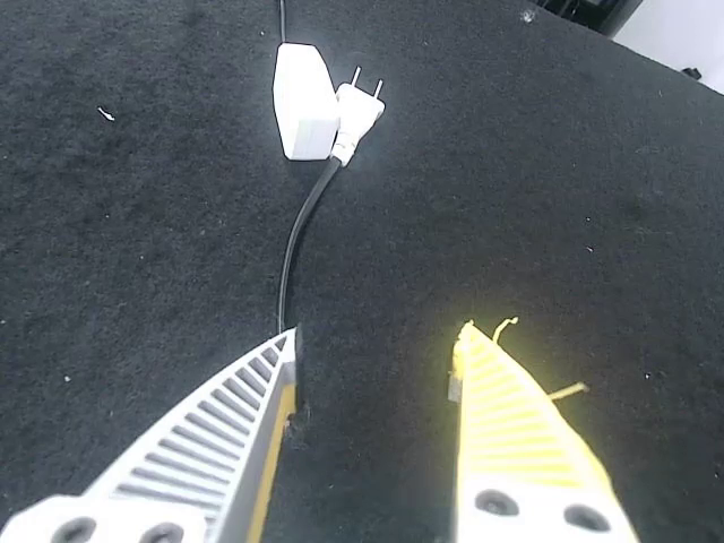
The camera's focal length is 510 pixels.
Comparing how far the point at <568, 154> and the loose plug at <355, 108> are from the camera, the farther is the point at <568, 154>.
Comparing how far the point at <464, 24> and the point at <576, 182> are from the camera, the farther is the point at <464, 24>.
Comparing how far the point at <398, 63> and the point at <215, 475> are from the camera, the farther is the point at <398, 63>.
Comparing how far the point at <518, 450> and the point at <606, 187> are from the camera, the farther is the point at <606, 187>.
